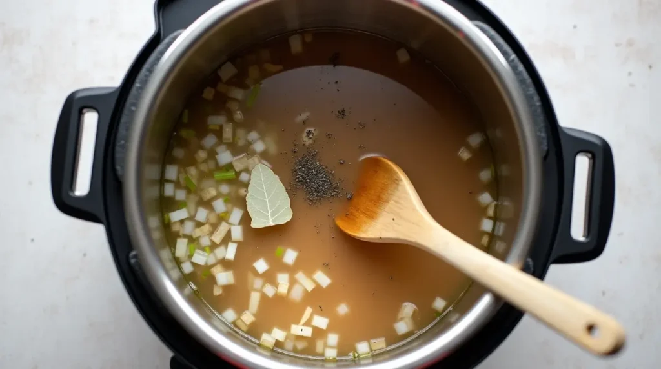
The wooden spoon handle at (531, 293) vs the wooden spoon, which is nearer the lens? wooden spoon handle
How far from the camera would you say the black handle grip at (71, 153) is? (Unit: cm) Leave out the unit. 48
Using depth, how far is the wooden spoon handle at (531, 293) from the black handle grip at (71, 153)? (Unit: cm) Leave out the unit. 31
Which one is less deep in the scene, the point at (132, 185) or the point at (247, 146)? point at (132, 185)
Kindly provide the distance between the wooden spoon at (416, 228) and the point at (247, 146). (Unit: cm) Leave out the unit. 16
